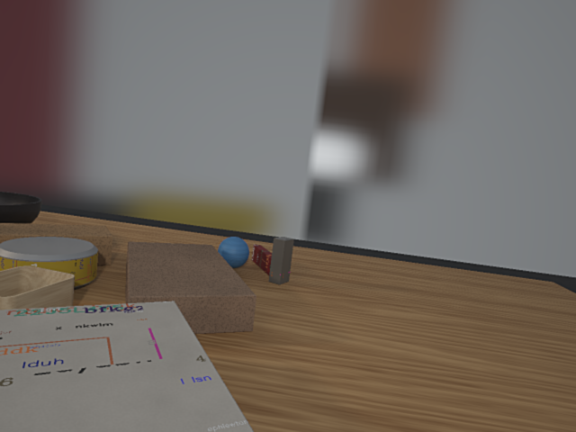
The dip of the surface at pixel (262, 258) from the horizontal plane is 89 degrees.
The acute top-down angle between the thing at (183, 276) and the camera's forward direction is 22 degrees.
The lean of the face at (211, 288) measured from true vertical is 90 degrees.
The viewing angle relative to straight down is 83 degrees.
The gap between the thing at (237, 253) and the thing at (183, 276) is 1.1 cm.
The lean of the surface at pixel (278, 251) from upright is 1 degree.
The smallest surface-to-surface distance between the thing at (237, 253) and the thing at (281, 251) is 4.5 cm.
